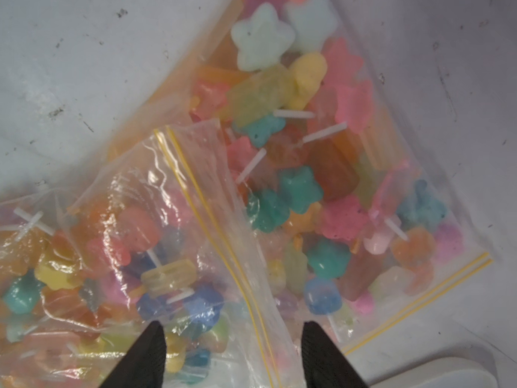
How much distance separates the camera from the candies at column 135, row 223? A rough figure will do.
~5 in
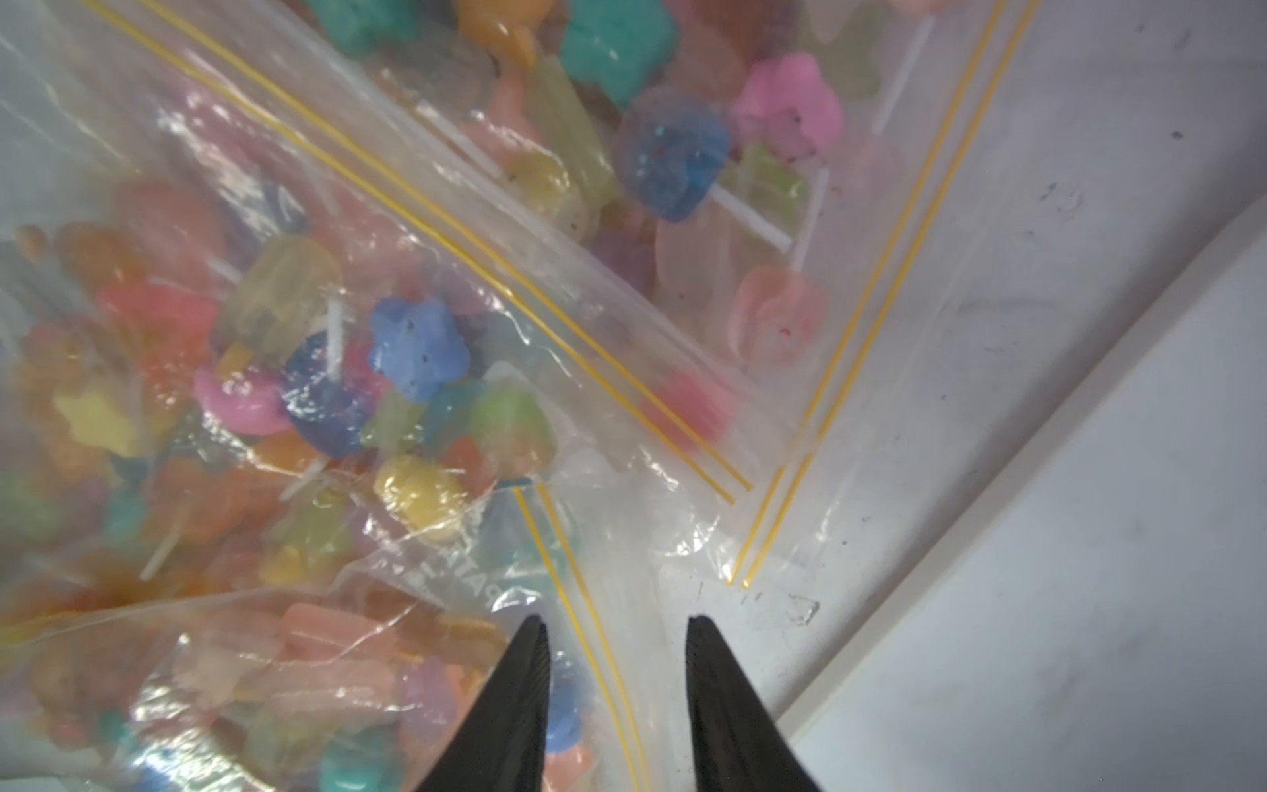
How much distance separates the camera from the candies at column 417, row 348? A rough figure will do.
~4 in
